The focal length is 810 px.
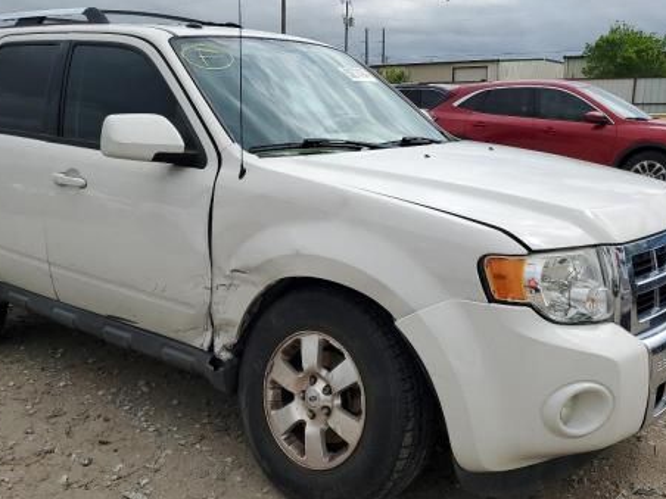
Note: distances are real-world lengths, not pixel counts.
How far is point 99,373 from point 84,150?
4.32ft

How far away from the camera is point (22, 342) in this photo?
15.6 ft

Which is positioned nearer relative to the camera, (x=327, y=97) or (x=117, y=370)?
(x=327, y=97)

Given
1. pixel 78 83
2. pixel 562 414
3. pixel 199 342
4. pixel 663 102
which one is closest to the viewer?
pixel 562 414

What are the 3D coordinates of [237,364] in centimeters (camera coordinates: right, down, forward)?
(-37, 44, 309)

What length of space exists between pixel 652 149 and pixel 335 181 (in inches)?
324

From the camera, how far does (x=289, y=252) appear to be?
2.78m

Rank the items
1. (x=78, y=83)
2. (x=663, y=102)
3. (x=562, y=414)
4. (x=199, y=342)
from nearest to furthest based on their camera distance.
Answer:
(x=562, y=414) < (x=199, y=342) < (x=78, y=83) < (x=663, y=102)

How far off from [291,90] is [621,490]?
6.92ft

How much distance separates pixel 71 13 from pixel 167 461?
7.68 feet

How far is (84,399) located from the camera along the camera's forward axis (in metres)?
3.96

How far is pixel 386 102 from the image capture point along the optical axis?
4.03 m

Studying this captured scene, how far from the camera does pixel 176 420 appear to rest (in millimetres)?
3731

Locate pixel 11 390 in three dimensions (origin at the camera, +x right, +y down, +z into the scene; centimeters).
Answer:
(-164, 72, 406)

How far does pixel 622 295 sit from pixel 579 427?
431 millimetres

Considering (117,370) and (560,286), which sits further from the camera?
(117,370)

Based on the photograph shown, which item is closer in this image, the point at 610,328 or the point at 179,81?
the point at 610,328

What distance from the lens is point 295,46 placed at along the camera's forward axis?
3.98 meters

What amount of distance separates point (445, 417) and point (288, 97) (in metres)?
1.61

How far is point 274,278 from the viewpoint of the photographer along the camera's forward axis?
2866 millimetres

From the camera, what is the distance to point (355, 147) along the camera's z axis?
334 cm

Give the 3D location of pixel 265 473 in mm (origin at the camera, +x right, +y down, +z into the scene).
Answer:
(-254, 849, 3039)

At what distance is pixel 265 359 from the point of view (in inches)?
116
